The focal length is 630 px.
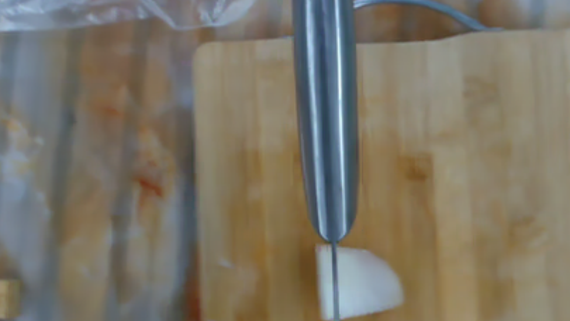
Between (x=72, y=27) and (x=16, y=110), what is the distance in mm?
61

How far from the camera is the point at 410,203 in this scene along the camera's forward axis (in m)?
0.36

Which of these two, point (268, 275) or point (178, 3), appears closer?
point (268, 275)

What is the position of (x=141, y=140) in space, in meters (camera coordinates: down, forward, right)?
(-0.012, 0.396, -0.086)

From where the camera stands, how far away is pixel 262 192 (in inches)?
14.54

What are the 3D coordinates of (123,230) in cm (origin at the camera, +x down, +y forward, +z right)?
(4.2, 39.2, -9.7)

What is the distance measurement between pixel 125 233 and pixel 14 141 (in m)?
0.09

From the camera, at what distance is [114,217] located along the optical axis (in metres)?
0.39

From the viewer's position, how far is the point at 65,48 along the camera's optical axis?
16.01 inches

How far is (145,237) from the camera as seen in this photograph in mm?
390

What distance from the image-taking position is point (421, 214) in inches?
14.08

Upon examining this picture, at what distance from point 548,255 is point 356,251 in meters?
0.11

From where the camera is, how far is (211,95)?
1.242ft

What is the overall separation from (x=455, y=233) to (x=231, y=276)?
0.13m

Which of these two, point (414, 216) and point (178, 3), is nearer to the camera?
point (414, 216)

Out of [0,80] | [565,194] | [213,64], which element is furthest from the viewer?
[0,80]

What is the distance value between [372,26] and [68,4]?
18.3cm

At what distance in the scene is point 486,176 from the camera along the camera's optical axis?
0.36 m

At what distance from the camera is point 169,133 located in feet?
1.30

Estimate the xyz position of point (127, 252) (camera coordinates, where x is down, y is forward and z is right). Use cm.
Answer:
(5.6, 39.0, -9.4)

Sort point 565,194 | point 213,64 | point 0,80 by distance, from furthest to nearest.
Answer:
point 0,80 → point 213,64 → point 565,194

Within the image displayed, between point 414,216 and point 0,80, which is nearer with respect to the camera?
point 414,216

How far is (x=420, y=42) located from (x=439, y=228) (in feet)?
0.36
